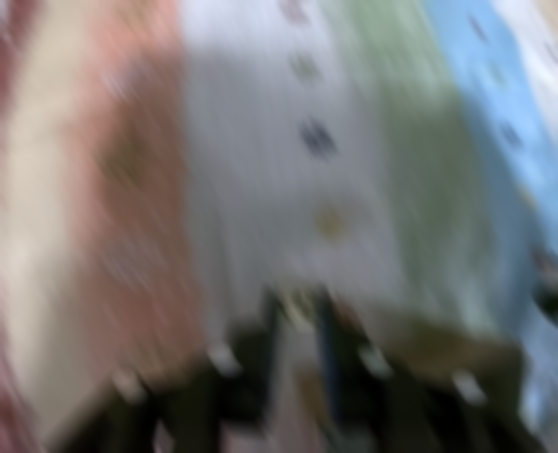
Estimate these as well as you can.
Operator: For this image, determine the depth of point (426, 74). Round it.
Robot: about 8 inches
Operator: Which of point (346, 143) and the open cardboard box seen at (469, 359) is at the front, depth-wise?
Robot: the open cardboard box seen at (469, 359)
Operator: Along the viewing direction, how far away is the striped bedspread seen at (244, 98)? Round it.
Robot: about 8 inches
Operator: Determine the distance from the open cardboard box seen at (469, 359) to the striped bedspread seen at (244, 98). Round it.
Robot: about 9 inches
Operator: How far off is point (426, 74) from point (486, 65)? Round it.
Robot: about 3 inches
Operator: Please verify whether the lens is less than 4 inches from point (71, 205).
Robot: nope
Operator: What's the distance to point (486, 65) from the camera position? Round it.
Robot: about 9 inches
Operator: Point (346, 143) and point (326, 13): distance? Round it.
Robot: about 5 inches
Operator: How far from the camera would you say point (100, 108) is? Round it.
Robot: about 8 inches
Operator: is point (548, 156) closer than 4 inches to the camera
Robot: nope
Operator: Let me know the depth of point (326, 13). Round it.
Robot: about 8 inches
